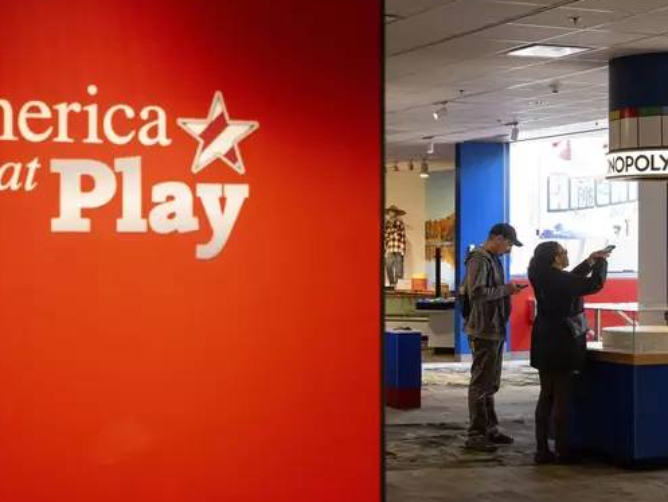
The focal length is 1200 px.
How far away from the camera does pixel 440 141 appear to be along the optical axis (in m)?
16.7

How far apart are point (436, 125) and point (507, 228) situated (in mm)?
6359

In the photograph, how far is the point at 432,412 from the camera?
10.9 m

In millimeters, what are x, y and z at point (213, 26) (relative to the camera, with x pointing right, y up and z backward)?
(-479, 889, -4732)

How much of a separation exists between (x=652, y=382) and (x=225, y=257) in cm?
413

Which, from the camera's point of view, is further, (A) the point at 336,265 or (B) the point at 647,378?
(B) the point at 647,378

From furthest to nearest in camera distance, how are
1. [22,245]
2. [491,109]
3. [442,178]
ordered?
[442,178]
[491,109]
[22,245]

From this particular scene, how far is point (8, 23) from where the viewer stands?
4.46 meters

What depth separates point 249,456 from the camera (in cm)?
488

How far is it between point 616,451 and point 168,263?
4405 millimetres

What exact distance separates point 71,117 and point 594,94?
8429 mm

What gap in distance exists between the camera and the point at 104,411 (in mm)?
4646

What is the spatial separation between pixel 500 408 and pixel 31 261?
732 cm

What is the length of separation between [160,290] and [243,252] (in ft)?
1.22

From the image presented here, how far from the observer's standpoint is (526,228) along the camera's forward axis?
1734 centimetres

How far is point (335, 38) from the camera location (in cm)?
491

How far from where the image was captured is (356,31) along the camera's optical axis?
16.2 ft

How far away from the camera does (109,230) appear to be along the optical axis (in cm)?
460

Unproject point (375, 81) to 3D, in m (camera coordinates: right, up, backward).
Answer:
(0.17, 0.70, -4.98)

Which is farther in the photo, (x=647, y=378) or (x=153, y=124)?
(x=647, y=378)

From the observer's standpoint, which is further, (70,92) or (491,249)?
(491,249)

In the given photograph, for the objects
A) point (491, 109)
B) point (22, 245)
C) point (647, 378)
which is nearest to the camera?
point (22, 245)

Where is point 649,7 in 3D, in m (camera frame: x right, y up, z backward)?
(2.09, 1.61, -7.94)
